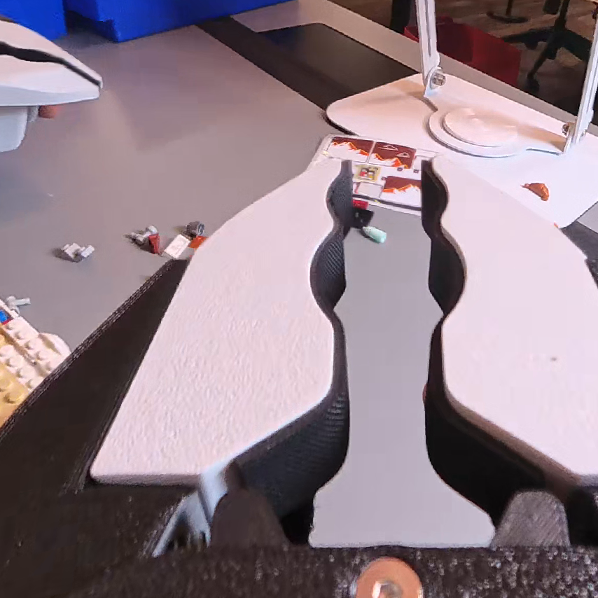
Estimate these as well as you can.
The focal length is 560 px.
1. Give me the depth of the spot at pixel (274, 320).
0.087 meters.
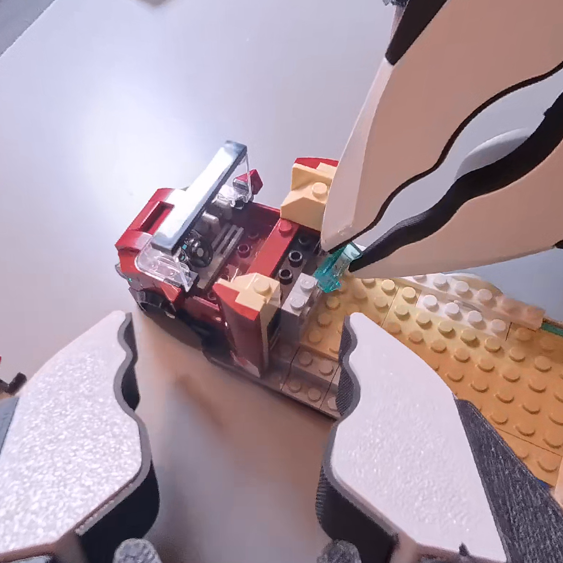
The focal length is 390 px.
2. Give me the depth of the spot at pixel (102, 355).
0.096 meters.
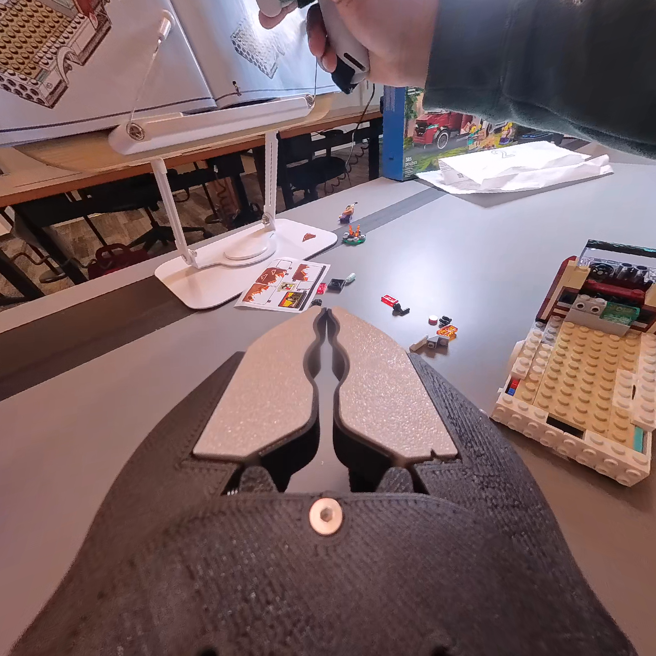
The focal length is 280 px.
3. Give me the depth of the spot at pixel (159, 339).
0.274 meters.
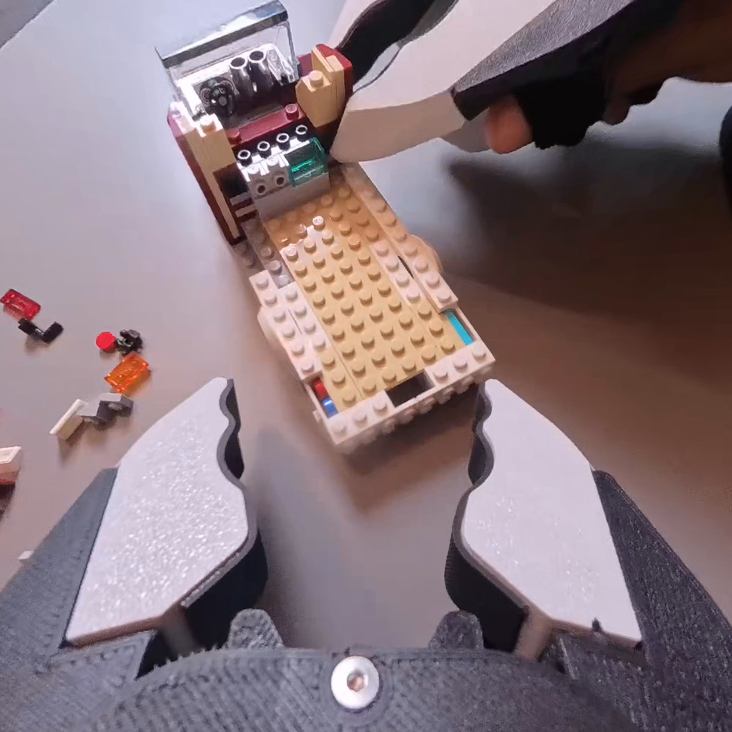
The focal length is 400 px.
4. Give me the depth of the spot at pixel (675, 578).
0.064 meters.
